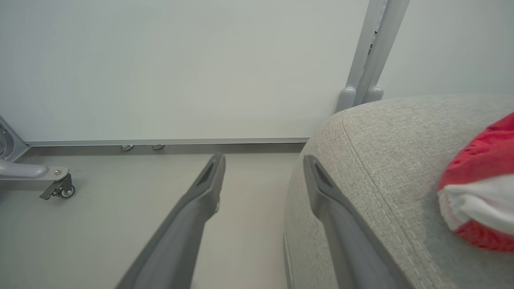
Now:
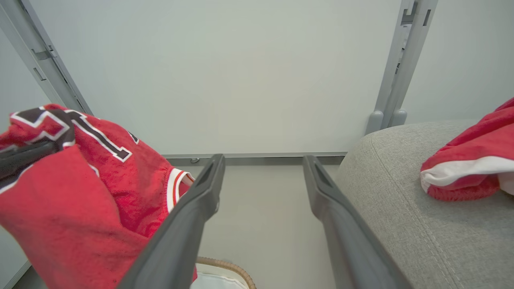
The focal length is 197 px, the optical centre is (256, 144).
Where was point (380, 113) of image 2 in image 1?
[353, 89]
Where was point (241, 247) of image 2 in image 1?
hidden
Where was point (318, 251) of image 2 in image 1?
[271, 264]
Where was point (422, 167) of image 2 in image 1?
[447, 177]
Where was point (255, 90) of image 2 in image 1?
[191, 52]
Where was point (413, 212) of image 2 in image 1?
[423, 270]
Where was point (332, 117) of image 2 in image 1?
[295, 94]
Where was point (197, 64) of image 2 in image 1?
[101, 9]
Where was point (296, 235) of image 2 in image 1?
[246, 244]
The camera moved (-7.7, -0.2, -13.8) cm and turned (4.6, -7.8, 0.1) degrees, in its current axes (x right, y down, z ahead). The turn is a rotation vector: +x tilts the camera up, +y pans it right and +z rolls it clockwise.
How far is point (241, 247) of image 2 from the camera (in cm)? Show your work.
In image 1: hidden, so can't triangulate
Estimated depth ≈ 52.8 cm
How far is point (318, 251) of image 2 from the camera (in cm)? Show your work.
In image 1: (271, 264)
Lens distortion: small
Without the rotation = (271, 264) rotated by (-4.6, 7.8, -0.1) degrees = (300, 290)
Shift in y = 290 - 251 = 39 px
Pixels from centre = 290 - 144 = 146 px
Depth = (focal length * move down - pixels from centre * move ahead) / shift = (197 * (-0.2) - 146 * (-13.8)) / 39 = (-39.4 - (-2014.8)) / 39 = 1975.4 / 39 = 50.7 cm
